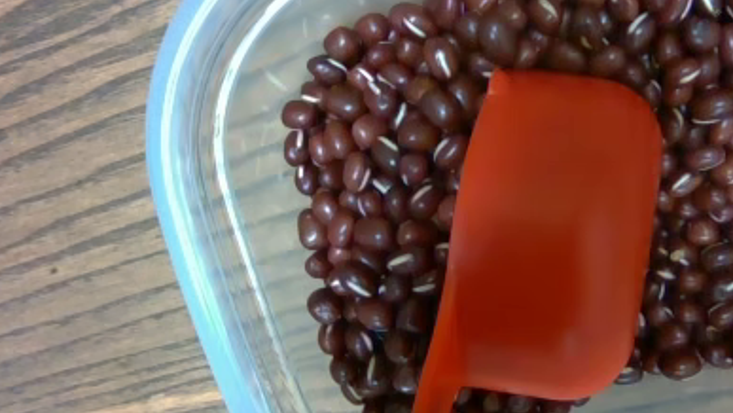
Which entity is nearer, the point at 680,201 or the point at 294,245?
the point at 680,201

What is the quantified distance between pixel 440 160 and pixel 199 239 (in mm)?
47

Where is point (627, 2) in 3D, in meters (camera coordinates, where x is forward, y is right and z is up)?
(0.111, 0.049, 0.038)

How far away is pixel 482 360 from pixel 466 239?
21 millimetres

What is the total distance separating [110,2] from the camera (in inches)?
6.86

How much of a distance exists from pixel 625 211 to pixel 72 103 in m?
0.151

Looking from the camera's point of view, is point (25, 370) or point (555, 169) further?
point (25, 370)

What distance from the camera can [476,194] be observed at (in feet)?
0.339

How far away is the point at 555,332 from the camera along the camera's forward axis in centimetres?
9.9

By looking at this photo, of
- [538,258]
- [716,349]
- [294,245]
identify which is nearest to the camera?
[538,258]

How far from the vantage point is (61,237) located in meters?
0.189

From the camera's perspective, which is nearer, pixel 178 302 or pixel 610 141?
pixel 610 141

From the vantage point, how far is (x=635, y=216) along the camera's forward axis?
0.102 m

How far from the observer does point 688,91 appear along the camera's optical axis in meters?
0.113

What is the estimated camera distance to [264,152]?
0.172 m

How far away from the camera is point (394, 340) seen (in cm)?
12.5

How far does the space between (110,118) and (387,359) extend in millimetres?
107

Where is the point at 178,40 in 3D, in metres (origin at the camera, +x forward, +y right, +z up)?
(0.092, -0.026, 0.024)

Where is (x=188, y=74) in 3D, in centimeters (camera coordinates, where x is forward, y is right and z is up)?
(9.4, -2.6, 1.9)

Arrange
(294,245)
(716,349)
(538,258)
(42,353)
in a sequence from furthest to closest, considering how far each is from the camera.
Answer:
(42,353), (294,245), (716,349), (538,258)

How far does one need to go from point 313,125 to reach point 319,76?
0.40 inches

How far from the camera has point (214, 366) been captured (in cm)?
10.2
